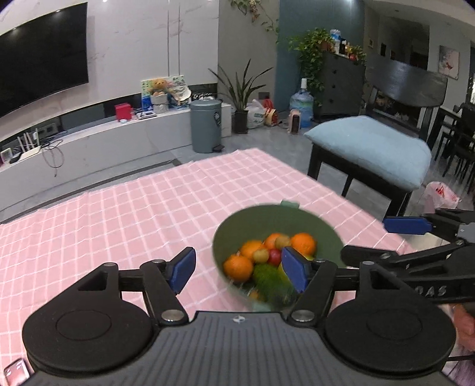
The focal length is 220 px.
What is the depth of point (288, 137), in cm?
213.3
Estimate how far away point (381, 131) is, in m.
0.714
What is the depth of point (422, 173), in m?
0.502
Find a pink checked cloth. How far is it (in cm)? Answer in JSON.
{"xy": [129, 224], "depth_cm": 43.7}
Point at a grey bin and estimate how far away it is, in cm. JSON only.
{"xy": [205, 111], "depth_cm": 154.7}
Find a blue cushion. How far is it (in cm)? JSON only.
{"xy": [400, 158], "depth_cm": 53.6}
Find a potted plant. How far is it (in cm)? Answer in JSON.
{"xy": [240, 91], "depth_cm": 195.2}
